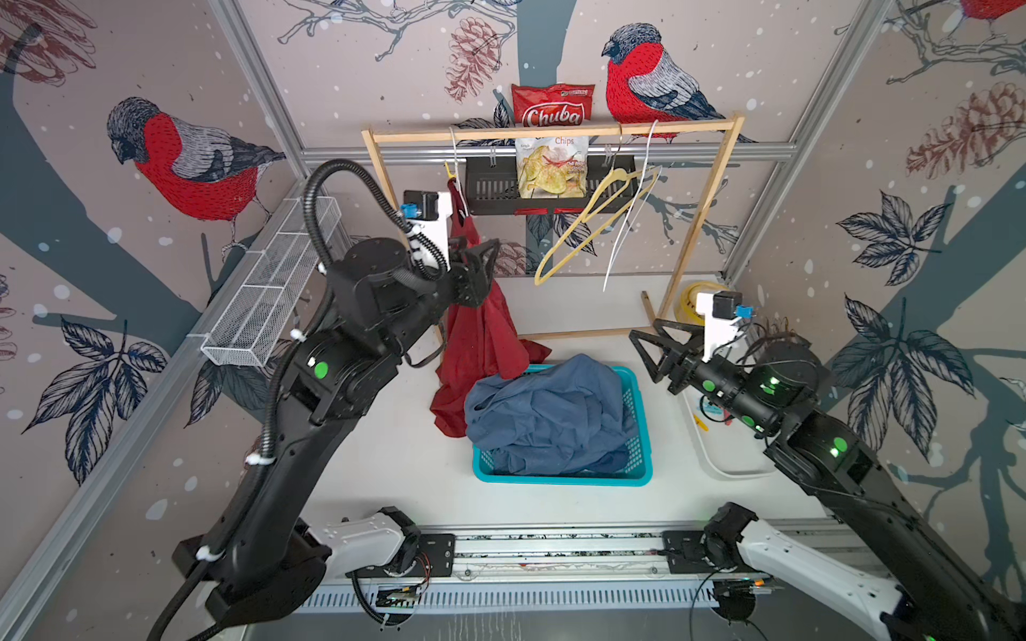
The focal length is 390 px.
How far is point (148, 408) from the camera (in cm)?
55.5
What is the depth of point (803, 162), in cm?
94.8
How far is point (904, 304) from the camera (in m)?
0.71
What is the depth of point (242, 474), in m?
0.77
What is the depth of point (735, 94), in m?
0.88
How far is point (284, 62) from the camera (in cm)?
80.6
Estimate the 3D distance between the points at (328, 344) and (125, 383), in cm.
42.6
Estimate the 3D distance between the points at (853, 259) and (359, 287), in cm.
95.1
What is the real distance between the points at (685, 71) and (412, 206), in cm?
75.5
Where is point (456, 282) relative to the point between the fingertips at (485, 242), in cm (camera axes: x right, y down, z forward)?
-2.7, 6.1, -7.8
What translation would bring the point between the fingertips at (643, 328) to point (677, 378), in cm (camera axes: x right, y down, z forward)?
2.1, 6.3, -7.9
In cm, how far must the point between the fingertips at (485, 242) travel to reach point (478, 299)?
11.1
